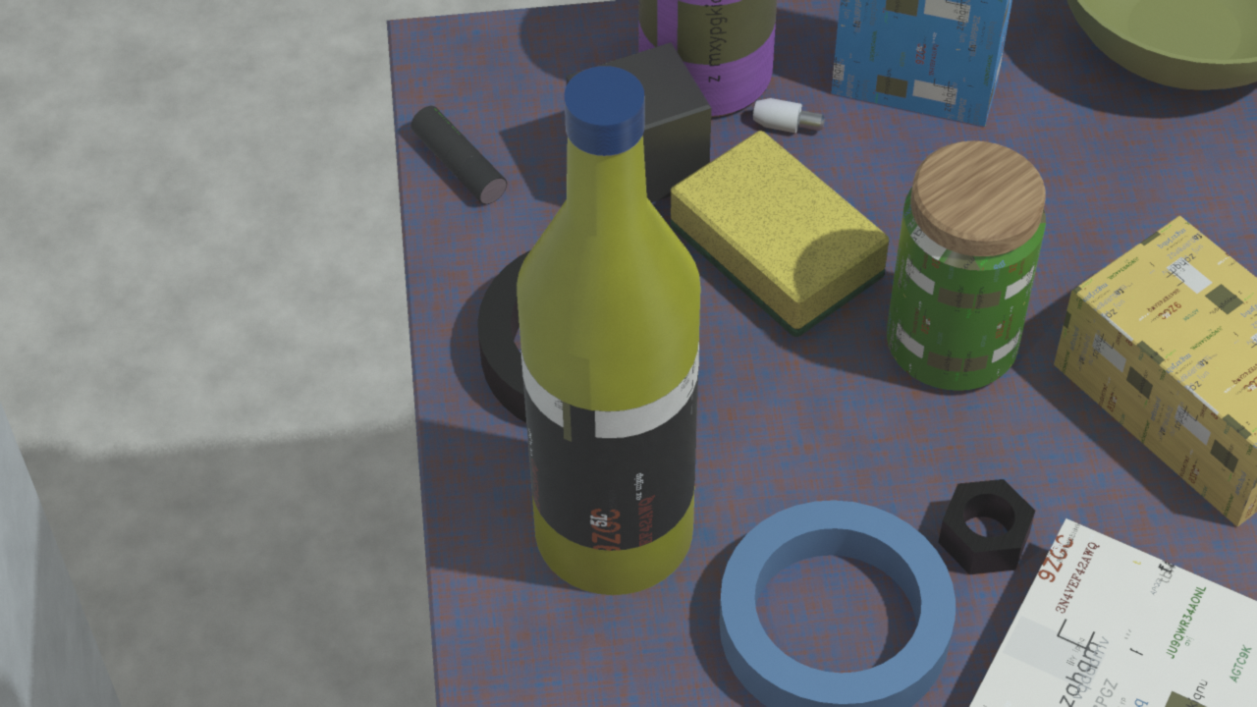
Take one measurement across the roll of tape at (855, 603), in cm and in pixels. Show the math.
Physical size ≈ 10.6 cm
Edges: (721, 603), (955, 603)
Size in pixels = 955 - 721 = 234 px
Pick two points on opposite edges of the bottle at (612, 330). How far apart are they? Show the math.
Physical size ≈ 7.4 cm
Edges: (519, 330), (698, 330)
Size in pixels = 698 - 519 = 179 px
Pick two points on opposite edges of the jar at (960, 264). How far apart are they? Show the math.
Physical size ≈ 6.5 cm
Edges: (897, 251), (1033, 279)
Size in pixels = √((1033 - 897)² + (279 - 251)²) = 139 px
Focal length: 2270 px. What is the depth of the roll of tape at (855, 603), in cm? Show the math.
Depth = focal length · physical size / size in pixels = 2270 · 10.6 / 234 = 102.8 cm
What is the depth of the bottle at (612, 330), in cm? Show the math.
Depth = focal length · physical size / size in pixels = 2270 · 7.4 / 179 = 93.8 cm
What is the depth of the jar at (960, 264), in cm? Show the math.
Depth = focal length · physical size / size in pixels = 2270 · 6.5 / 139 = 106.2 cm
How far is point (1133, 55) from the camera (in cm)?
120.4
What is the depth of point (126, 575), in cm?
209.2
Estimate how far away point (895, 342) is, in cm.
112.9
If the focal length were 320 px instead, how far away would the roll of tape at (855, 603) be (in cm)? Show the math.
Depth = focal length · physical size / size in pixels = 320 · 10.6 / 234 = 14.5 cm
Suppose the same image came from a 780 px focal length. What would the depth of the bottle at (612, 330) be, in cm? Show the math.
Depth = focal length · physical size / size in pixels = 780 · 7.4 / 179 = 32.2 cm
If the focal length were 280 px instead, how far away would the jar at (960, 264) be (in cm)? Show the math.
Depth = focal length · physical size / size in pixels = 280 · 6.5 / 139 = 13.1 cm
